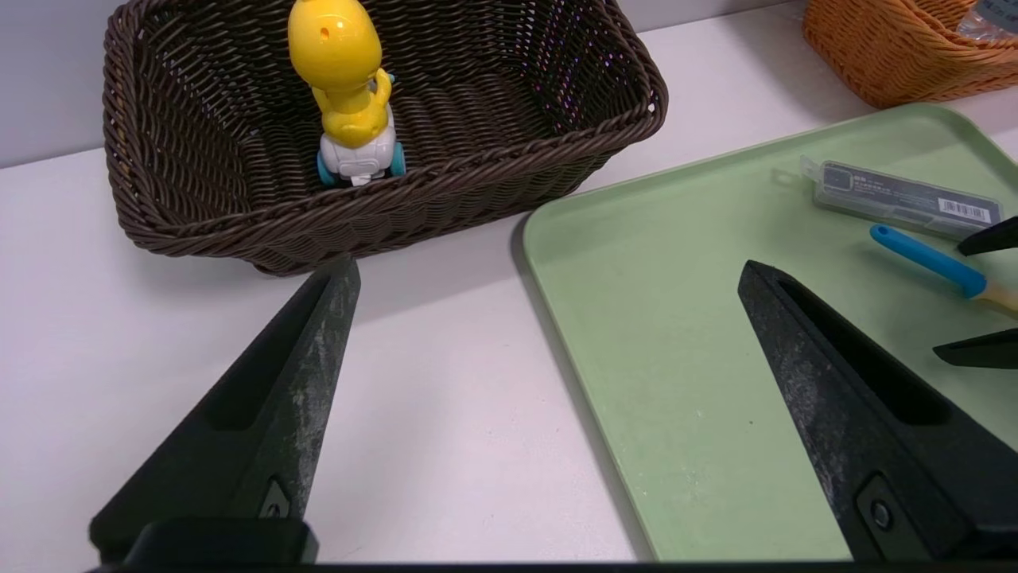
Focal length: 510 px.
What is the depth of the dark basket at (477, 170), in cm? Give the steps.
Real size ≈ 29.0 cm
Edge pixels: (104, 138), (646, 138)
Size in the image = 646 − 104 = 542 px
Depth = focal length × real size ÷ size in the image = 510 × 29.0 ÷ 542 = 27.3 cm
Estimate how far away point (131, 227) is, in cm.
24.4
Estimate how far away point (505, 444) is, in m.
0.295
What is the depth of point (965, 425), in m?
0.073
